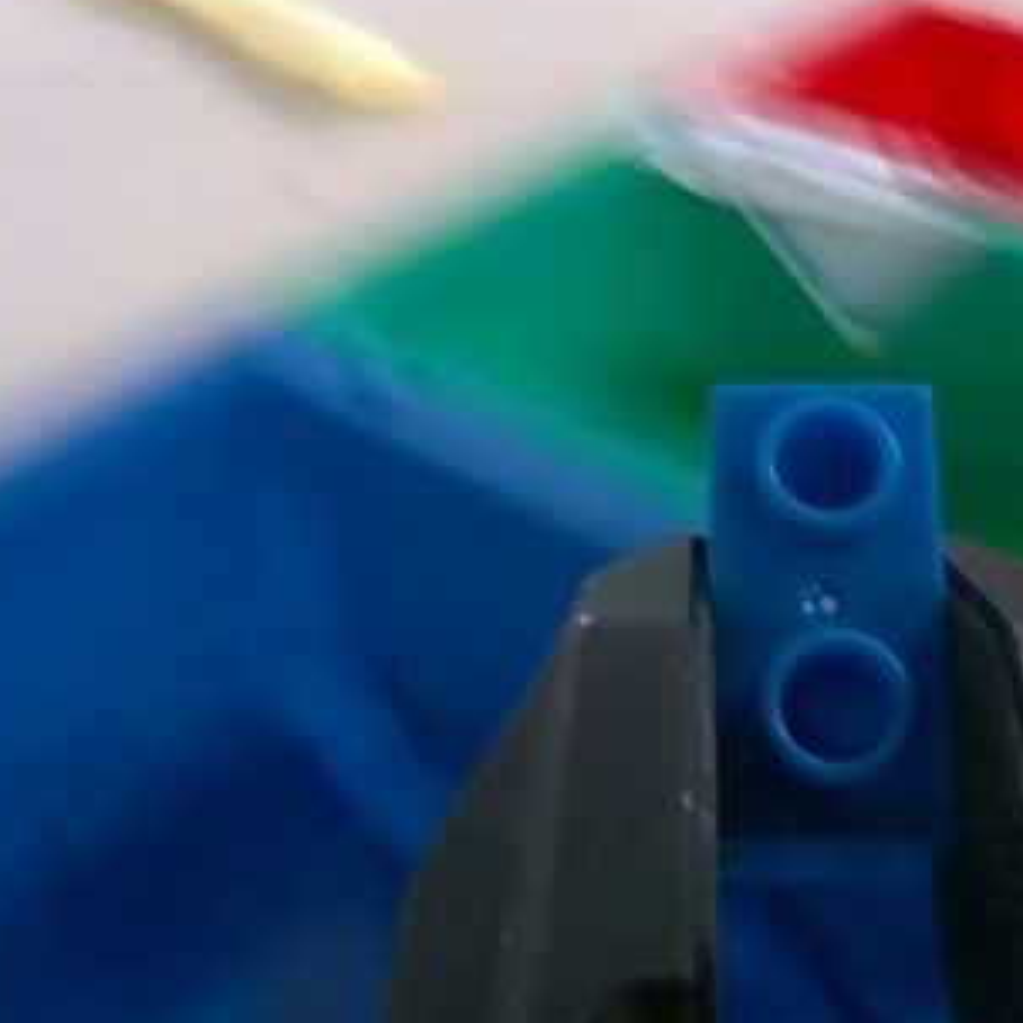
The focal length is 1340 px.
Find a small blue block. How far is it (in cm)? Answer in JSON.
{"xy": [825, 484], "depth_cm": 8.9}
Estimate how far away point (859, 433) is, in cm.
8.9
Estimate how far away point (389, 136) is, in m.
0.484
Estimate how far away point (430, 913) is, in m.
0.063
